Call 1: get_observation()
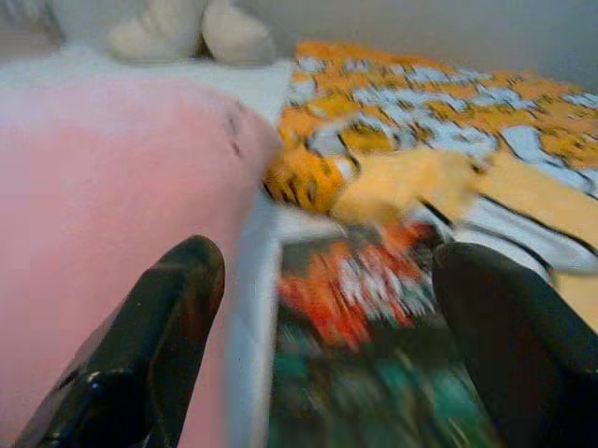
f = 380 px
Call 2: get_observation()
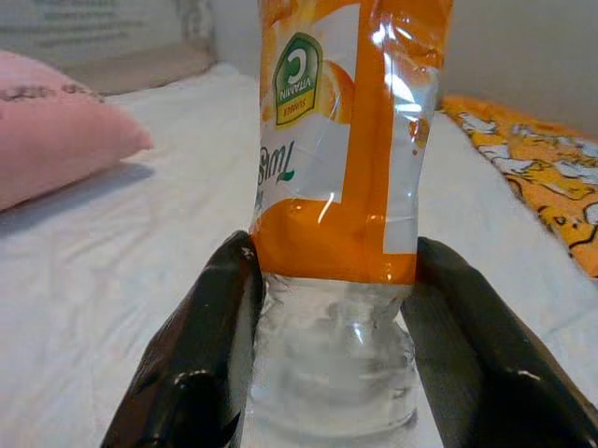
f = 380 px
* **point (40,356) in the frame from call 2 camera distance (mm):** 236
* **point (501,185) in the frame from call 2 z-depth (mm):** 673
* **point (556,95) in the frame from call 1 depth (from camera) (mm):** 869
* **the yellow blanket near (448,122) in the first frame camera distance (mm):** 665
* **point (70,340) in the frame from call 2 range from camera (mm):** 249
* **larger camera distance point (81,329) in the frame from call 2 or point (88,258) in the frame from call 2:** point (88,258) in the frame from call 2
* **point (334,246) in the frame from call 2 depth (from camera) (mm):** 77
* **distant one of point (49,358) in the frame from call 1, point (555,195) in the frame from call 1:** point (555,195) in the frame from call 1
